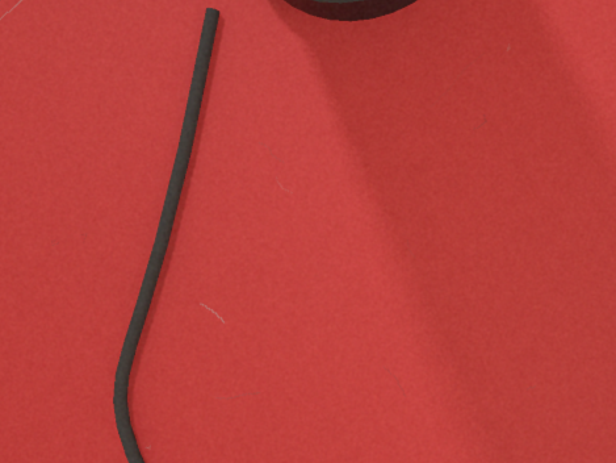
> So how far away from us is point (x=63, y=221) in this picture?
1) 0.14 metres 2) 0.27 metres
2
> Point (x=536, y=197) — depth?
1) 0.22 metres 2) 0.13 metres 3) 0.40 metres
1
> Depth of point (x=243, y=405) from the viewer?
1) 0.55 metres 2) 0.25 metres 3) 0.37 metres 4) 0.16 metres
2
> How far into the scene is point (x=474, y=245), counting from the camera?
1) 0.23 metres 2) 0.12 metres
1
